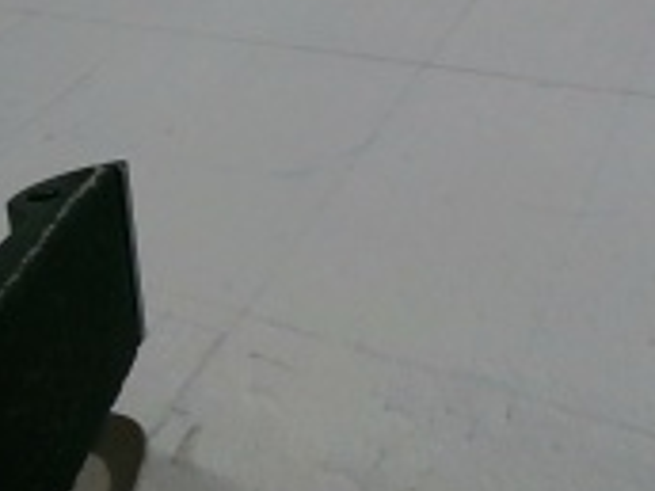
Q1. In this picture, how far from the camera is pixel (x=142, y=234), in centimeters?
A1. 25.7 cm

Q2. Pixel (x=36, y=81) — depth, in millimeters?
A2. 338 mm

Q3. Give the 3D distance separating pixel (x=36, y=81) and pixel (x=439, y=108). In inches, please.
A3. 6.7 in

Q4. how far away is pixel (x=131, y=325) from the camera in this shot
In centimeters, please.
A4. 10.3 cm

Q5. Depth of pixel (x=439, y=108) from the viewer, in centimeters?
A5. 27.6 cm

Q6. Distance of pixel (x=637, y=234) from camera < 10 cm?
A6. no

